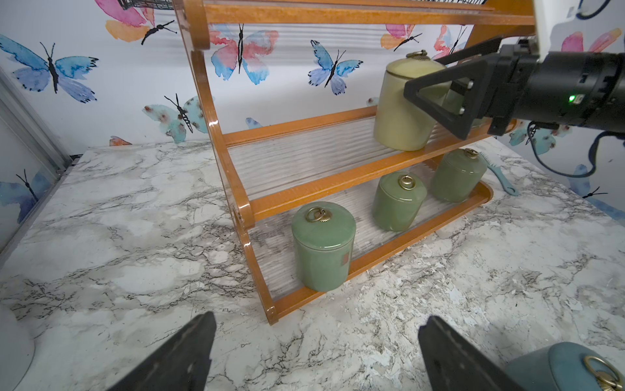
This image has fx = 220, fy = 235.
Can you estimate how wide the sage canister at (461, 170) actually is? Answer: 7.6 centimeters, roughly.
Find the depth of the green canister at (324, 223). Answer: About 26.0 centimeters from the camera.
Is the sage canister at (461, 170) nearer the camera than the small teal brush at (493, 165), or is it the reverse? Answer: The sage canister is the nearer one.
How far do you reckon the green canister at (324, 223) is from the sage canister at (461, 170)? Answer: Somewhere around 28.3 centimeters.
